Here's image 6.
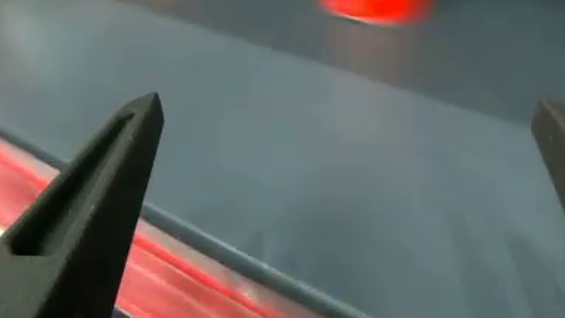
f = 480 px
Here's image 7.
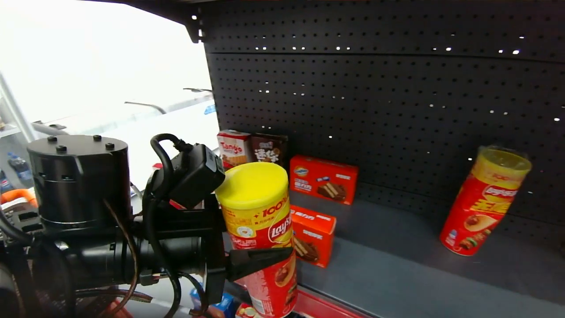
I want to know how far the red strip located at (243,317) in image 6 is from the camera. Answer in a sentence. It's about 19.7 centimetres away.
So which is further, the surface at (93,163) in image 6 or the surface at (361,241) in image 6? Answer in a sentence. That's the surface at (361,241) in image 6.
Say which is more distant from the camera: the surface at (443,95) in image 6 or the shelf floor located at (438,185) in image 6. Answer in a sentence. The farther one is the surface at (443,95) in image 6.
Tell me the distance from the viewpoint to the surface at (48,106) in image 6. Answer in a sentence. That's 29.7 centimetres.
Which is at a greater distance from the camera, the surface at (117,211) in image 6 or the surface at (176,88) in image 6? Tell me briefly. Farther: the surface at (176,88) in image 6
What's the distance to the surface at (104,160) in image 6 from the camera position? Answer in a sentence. I'd estimate 9.8 centimetres.
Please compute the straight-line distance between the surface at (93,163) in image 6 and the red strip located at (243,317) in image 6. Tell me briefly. Close to 12.0 centimetres.
